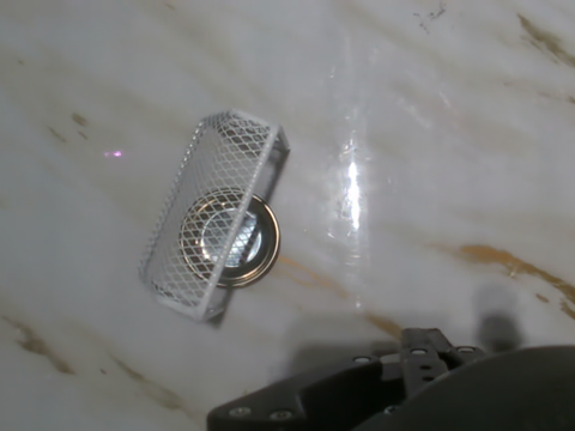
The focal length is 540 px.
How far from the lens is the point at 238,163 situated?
1.145 feet

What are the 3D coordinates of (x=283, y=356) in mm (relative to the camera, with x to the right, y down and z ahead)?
(-3, 88, 339)

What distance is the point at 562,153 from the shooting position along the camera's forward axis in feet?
1.111

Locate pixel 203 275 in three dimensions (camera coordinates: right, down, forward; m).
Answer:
(-0.052, 0.038, 0.343)

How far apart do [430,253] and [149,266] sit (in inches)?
7.00

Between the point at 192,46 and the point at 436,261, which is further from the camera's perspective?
the point at 192,46

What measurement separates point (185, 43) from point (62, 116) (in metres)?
0.092

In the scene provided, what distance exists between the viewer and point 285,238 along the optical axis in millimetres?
347

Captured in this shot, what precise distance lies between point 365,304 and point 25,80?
264 mm

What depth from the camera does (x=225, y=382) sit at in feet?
1.117

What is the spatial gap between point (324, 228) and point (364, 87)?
0.096 metres

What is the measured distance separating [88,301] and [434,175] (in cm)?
23.3

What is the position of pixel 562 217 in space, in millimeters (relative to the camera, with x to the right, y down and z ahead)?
(175, 1, 335)

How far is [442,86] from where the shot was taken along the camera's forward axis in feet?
1.145

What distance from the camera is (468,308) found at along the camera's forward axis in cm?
33.4

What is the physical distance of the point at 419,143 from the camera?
1.137 ft

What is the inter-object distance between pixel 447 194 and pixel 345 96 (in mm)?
92

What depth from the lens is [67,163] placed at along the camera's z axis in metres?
0.362

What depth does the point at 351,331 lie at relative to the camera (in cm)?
33.8
